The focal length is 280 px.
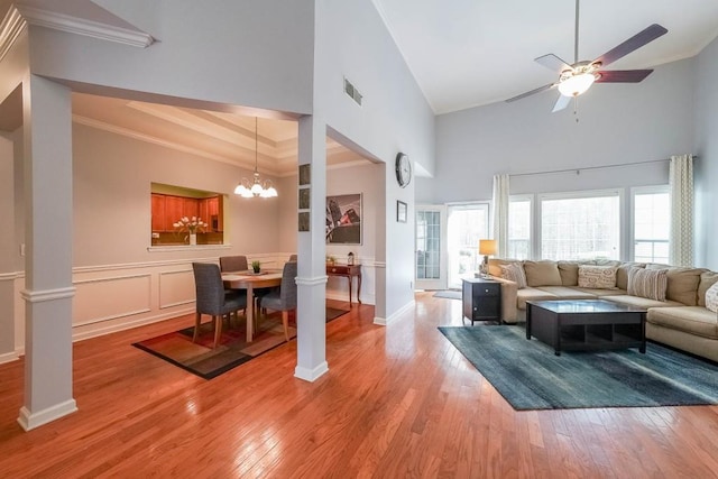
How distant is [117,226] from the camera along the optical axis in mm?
3711

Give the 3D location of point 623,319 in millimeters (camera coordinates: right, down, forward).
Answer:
(2742, 827, 2914)

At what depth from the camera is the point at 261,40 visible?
2350 mm

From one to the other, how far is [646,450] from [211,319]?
462cm

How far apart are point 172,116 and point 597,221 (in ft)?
22.4

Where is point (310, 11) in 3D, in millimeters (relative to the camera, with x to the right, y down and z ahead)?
(-428, -1996, 2461)

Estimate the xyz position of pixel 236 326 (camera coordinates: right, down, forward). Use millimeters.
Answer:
(-1660, 1183, 3795)

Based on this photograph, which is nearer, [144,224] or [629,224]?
[144,224]

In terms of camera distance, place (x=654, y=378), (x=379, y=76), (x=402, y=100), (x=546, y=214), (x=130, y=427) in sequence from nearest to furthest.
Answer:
(x=130, y=427), (x=654, y=378), (x=379, y=76), (x=402, y=100), (x=546, y=214)

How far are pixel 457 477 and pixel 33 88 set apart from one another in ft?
11.3

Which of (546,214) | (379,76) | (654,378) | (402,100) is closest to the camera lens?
(654,378)

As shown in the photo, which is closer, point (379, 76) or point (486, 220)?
point (379, 76)

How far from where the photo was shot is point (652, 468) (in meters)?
1.51

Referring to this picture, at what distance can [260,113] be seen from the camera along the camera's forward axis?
2447 mm

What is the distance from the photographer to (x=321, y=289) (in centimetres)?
263

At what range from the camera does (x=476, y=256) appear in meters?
6.06

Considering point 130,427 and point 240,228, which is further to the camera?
point 240,228

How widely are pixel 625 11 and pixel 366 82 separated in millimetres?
3321

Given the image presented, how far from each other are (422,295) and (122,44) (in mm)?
5498

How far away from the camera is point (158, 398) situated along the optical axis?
2158mm

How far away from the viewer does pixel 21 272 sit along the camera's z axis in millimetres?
2842

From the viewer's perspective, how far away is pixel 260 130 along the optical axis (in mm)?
4461

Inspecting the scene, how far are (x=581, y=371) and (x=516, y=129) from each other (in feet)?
15.1
